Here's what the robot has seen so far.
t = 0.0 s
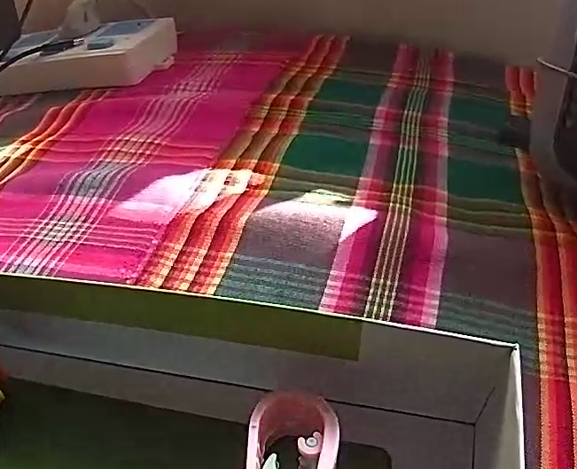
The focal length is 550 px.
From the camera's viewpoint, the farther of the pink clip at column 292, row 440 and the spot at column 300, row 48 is the spot at column 300, row 48.
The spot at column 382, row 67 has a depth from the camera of 13.8 inches.
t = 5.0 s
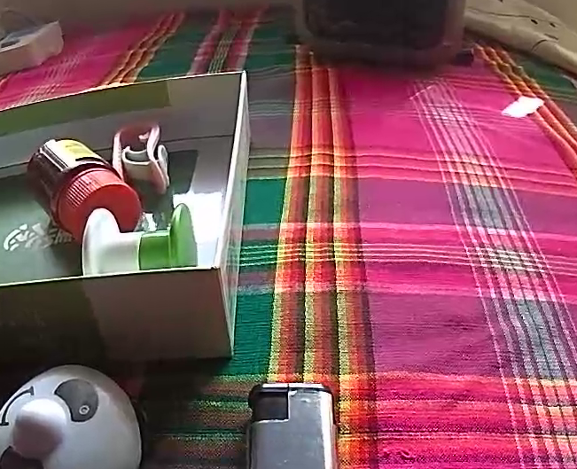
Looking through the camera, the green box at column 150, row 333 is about 5.9 inches away.
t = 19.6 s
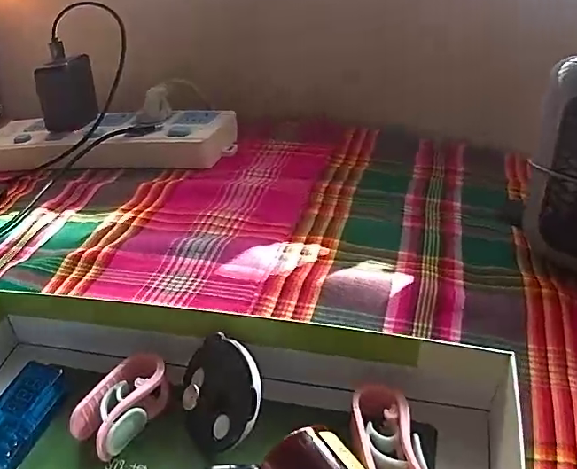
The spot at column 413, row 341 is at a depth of 8.0 inches.
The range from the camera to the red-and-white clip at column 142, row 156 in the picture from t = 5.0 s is 9.3 inches.
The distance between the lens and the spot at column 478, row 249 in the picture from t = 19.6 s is 13.0 inches.
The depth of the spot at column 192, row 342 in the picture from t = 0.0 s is 5.5 inches.
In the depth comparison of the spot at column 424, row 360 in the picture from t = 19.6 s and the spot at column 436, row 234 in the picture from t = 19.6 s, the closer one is the spot at column 424, row 360 in the picture from t = 19.6 s.
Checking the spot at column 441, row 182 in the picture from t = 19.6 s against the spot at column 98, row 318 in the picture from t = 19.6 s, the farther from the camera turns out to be the spot at column 441, row 182 in the picture from t = 19.6 s.
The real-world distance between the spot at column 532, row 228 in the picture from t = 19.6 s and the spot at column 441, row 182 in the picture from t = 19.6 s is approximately 4.2 inches.
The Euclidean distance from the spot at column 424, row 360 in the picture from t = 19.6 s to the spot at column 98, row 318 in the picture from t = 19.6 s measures 5.7 inches.
